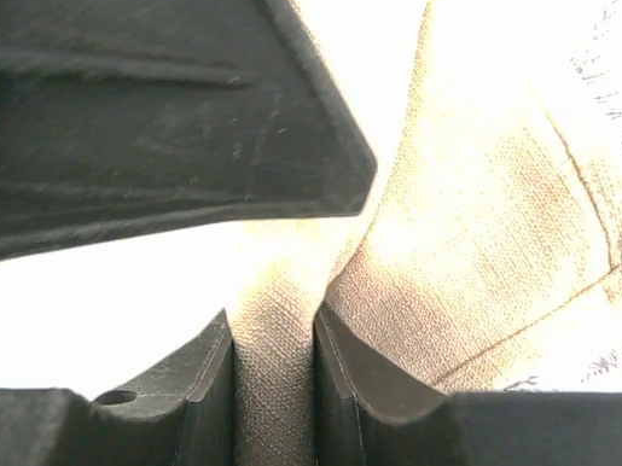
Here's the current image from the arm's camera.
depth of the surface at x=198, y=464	6.7 centimeters
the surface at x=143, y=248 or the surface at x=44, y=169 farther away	The surface at x=143, y=248
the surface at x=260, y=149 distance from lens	7.7 centimeters
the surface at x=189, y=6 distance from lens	6.1 centimeters
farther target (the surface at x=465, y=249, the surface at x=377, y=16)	The surface at x=465, y=249
